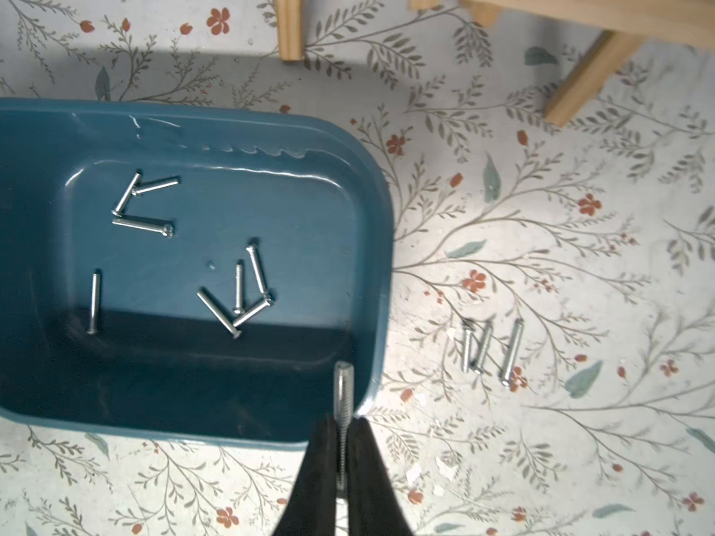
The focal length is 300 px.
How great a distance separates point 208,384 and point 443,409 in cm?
17.3

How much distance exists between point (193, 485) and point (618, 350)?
0.343 meters

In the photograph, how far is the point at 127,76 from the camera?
20.7cm

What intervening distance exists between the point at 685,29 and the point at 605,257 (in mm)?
137

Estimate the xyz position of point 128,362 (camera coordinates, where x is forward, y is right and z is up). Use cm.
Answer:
(22.0, -17.2, -6.6)

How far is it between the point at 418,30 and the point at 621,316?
23.7 centimetres

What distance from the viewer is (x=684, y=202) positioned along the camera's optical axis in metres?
0.216

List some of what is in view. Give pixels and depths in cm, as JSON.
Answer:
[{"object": "storage box", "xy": [161, 366], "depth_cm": 22.2}]

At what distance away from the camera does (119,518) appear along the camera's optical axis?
246 millimetres

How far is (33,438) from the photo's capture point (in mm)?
237

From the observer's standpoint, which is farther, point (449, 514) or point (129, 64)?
point (449, 514)

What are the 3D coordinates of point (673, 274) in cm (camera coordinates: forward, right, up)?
(22.1, 22.4, -0.5)

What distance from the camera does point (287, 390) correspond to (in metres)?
0.215

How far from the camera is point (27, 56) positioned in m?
0.204

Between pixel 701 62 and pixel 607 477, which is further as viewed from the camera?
pixel 607 477

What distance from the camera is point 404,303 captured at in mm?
224

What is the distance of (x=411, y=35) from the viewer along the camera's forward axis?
0.664 ft

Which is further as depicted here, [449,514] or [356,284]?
[449,514]
